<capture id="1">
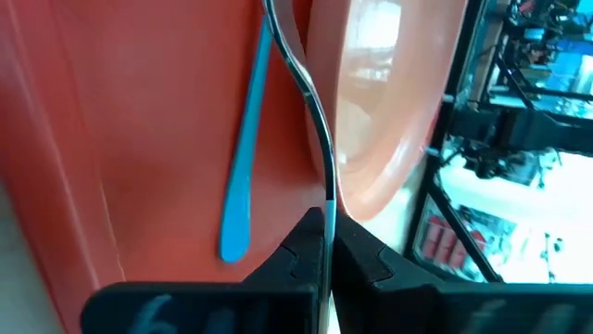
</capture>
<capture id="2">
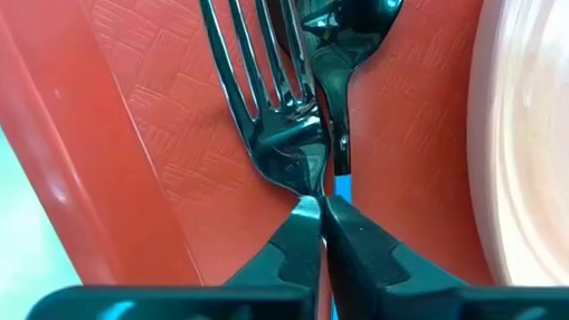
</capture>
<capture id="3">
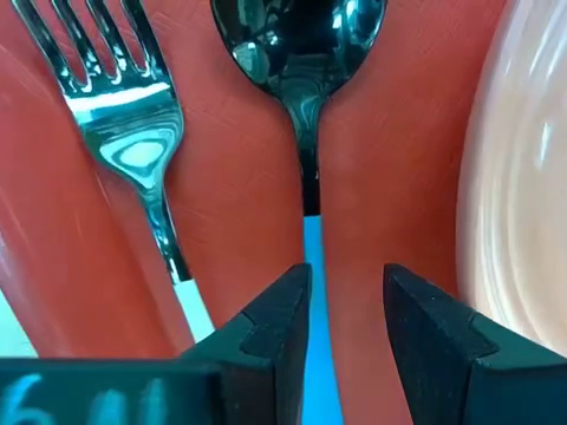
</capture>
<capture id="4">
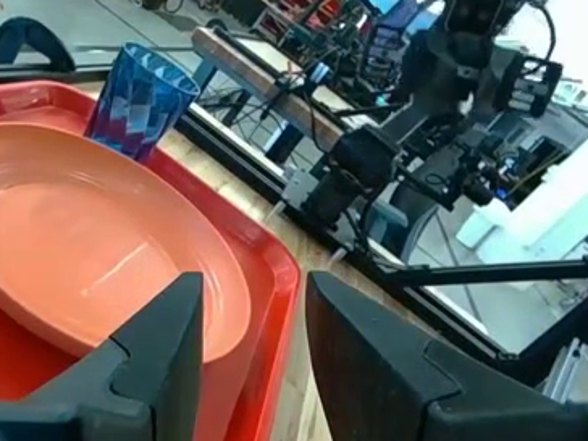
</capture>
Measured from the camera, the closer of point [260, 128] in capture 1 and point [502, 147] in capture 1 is point [260, 128] in capture 1.
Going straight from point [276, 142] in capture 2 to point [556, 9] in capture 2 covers 0.100 meters.
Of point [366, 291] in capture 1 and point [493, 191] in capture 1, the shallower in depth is point [366, 291] in capture 1.
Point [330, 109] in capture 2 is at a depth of 0.108 meters.
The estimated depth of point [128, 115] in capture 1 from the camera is 0.090 meters.
